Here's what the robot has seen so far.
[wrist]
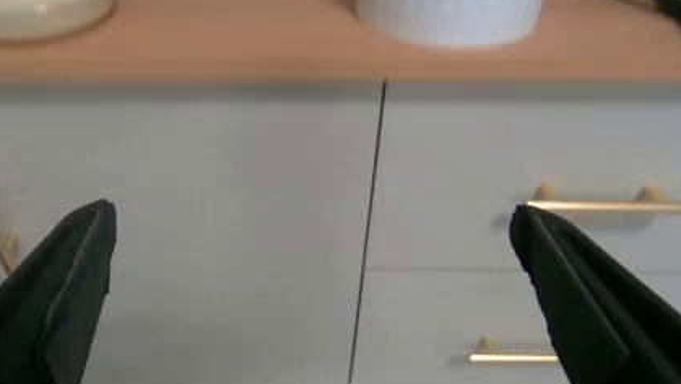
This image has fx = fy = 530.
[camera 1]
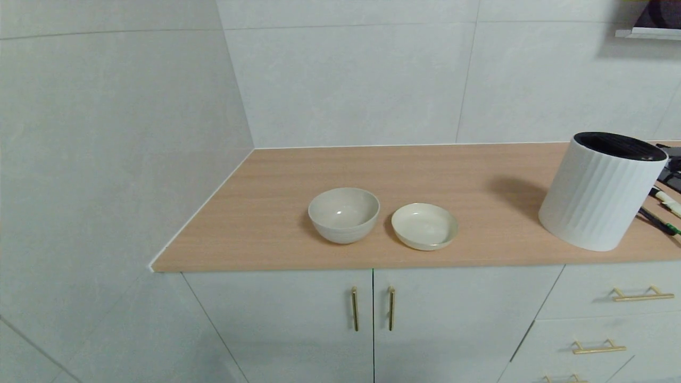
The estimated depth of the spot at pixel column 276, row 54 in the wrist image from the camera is 36.8 cm.
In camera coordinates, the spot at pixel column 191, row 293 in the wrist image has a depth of 54.2 cm.
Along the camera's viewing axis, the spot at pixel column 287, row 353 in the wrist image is 62.0 cm out.
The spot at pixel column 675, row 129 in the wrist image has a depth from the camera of 44.4 cm.
